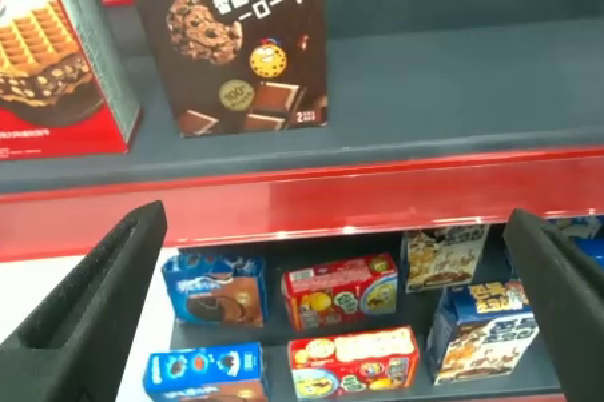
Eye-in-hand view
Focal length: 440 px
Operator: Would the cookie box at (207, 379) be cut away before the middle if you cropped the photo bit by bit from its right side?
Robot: No
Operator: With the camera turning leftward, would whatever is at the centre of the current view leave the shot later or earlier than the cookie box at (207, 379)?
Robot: Earlier
